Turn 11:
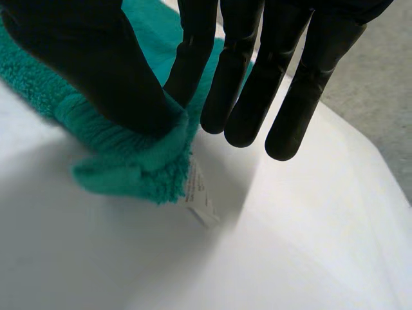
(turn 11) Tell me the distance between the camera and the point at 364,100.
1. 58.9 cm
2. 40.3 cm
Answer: 1
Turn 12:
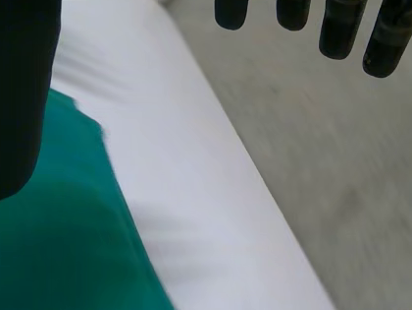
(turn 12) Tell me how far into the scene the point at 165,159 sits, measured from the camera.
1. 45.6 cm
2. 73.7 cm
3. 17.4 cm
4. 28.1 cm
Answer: 1
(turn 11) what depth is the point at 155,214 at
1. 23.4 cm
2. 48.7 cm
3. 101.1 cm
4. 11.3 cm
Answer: 4
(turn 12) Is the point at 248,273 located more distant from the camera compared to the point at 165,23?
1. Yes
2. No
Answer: 2
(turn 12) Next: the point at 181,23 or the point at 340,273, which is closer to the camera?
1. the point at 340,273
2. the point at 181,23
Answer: 1
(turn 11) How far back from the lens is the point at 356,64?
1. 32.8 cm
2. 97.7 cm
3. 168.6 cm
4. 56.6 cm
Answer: 4
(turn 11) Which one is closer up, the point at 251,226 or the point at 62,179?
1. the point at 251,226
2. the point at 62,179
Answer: 2
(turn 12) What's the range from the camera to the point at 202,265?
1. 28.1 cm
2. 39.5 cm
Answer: 2
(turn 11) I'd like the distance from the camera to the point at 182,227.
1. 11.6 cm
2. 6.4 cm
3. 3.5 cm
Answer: 1
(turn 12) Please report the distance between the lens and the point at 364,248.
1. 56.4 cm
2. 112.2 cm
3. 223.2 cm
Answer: 1
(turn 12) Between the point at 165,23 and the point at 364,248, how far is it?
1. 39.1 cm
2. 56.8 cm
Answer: 2
